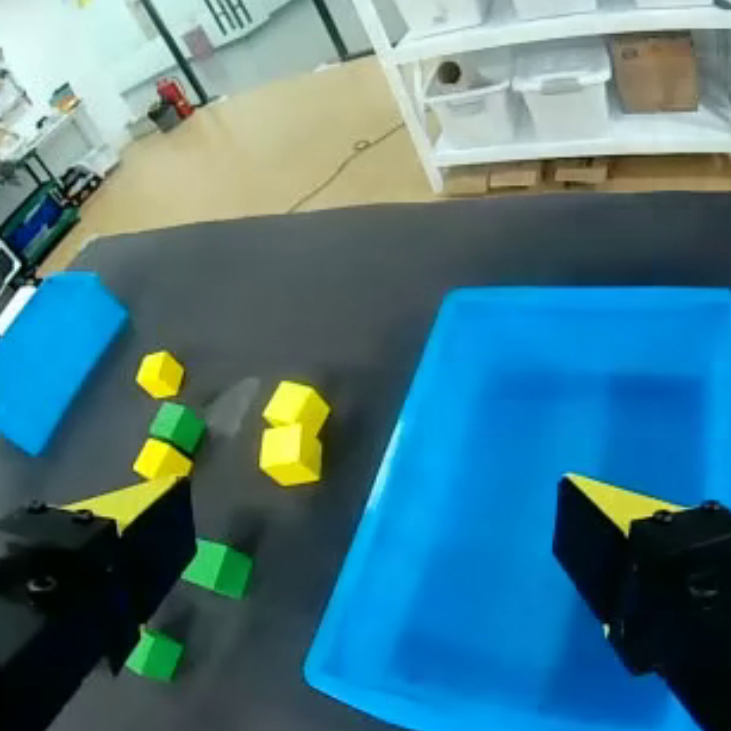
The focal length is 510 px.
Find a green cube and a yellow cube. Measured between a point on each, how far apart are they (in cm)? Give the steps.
Green cube: at (220, 567), depth ≈ 27.1 cm
Yellow cube: at (289, 448), depth ≈ 31.8 cm
Gap in the image plane ≈ 8.0 cm
Depth gap = 31.8 − 27.1 = 4.7 cm
Straight-line distance = √(gap in the image plane² + depth gap²) = √(8.0² + 4.7²) = 9.3 cm
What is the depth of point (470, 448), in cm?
29.7
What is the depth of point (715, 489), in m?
0.21
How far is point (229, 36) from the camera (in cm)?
353.0
